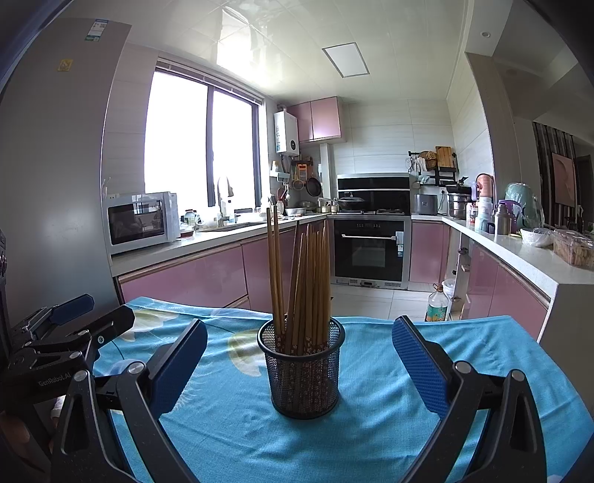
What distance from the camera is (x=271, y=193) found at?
2.465 meters

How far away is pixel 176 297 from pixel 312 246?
2.677 feet

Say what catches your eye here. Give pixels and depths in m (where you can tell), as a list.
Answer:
- oil bottle [435,303]: 1.439 m
- blue floral tablecloth [230,427]: 0.193 m
- black mesh cup [303,372]
- oven [371,253]: 2.315 m

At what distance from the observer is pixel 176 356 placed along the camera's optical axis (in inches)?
3.08

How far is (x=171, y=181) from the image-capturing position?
146.8cm

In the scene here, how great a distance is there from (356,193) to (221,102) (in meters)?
1.857

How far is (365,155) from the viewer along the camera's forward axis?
101.73 inches

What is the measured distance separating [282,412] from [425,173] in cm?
280.3

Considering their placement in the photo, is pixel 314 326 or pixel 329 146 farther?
pixel 329 146

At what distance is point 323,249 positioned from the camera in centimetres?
27.2

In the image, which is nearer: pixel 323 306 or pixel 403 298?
pixel 323 306

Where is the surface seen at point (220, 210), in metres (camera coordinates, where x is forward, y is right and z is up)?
(1.716, -0.619, 0.370)

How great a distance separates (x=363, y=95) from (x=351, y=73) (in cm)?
56.2

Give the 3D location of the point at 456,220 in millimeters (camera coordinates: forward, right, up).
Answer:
(1474, 1256, 292)

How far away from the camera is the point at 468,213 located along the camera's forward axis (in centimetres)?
143.0

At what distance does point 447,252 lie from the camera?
1736 mm

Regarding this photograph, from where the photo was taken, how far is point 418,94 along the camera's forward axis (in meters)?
1.934

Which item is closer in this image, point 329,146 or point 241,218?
point 241,218
